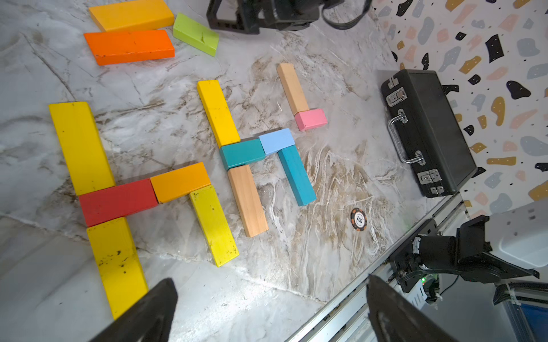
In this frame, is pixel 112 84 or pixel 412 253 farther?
pixel 412 253

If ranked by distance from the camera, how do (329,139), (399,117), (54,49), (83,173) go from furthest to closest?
(399,117) > (329,139) > (54,49) > (83,173)

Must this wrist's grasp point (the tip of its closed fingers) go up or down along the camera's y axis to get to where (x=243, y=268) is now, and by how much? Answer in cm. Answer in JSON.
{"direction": "down", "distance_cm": 5.9}

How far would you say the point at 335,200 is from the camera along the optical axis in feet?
1.143

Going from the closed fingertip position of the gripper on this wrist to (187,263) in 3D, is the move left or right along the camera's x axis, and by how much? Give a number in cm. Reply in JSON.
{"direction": "left", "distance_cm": 9.7}

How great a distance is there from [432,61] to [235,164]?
67.7 centimetres

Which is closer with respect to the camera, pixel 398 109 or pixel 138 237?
pixel 138 237

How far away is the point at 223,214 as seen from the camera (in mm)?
238

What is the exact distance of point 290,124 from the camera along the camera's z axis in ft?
1.114

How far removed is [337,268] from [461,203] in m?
0.535

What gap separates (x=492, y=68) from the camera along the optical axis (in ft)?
1.576

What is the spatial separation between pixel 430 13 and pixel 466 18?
0.288 ft

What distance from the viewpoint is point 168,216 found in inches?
8.83

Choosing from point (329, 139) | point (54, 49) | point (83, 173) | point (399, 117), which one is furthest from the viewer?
point (399, 117)

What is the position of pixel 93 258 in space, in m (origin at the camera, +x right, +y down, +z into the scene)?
(-0.173, 0.073, 0.188)

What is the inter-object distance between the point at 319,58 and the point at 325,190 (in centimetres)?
27.9

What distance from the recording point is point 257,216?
10.16 inches

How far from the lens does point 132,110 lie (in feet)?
0.764

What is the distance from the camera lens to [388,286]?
0.083 metres

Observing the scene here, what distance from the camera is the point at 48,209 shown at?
0.181 m

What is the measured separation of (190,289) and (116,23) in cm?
31.1

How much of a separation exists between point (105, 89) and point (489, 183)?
86.0 cm

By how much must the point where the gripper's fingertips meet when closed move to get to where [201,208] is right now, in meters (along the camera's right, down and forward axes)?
(-0.083, -0.016, 0.134)

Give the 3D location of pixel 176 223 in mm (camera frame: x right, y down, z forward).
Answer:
(-110, 50, 227)

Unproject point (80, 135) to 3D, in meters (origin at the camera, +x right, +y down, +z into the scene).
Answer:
(-0.191, -0.040, 0.193)

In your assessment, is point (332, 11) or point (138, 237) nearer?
point (138, 237)

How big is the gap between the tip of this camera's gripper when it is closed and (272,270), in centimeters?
18.5
